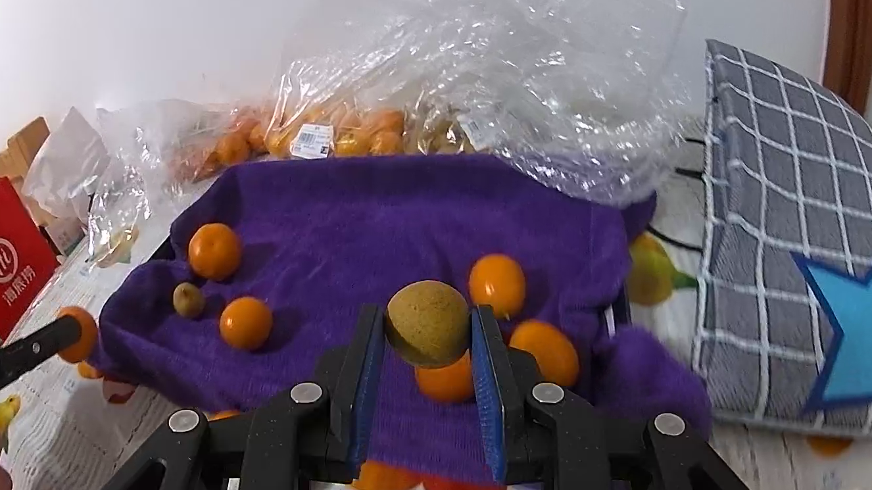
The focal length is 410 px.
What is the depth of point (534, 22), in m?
0.222
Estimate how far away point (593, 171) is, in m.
0.253
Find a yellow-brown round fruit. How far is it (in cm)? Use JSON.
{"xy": [427, 316], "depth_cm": 11.2}
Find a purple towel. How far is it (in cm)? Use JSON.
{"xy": [337, 235], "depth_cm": 30.4}
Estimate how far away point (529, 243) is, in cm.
26.3
